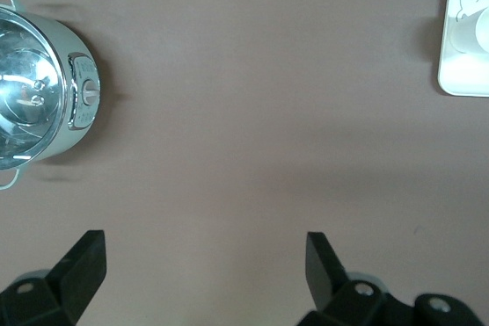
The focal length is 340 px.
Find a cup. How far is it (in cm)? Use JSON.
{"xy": [479, 33], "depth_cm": 51.0}
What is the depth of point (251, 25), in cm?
59.4
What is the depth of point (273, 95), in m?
0.606
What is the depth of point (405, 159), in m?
0.608
